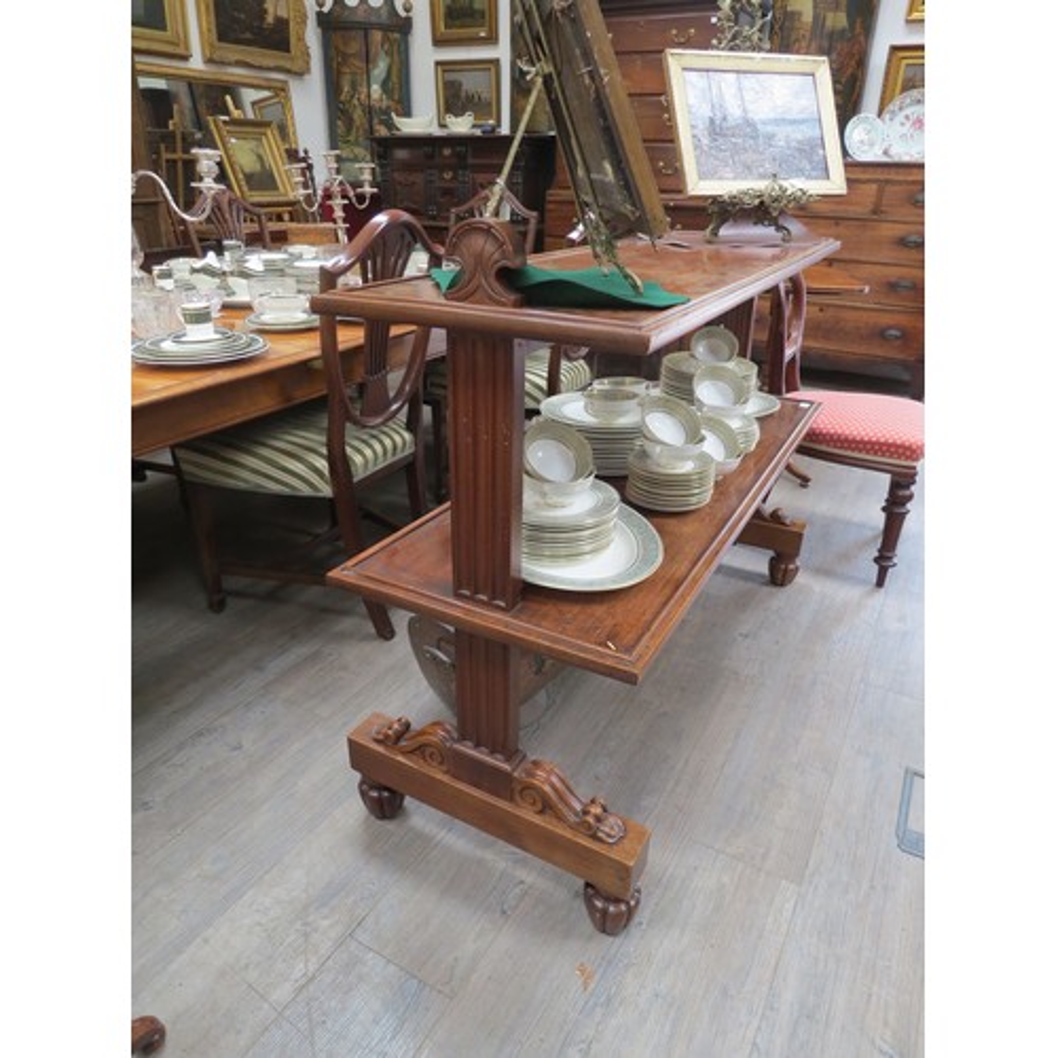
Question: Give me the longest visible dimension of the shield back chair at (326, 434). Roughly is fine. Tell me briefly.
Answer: close to 3 ft

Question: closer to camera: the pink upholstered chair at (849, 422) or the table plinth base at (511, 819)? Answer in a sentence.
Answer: Pretty sure it's the table plinth base.

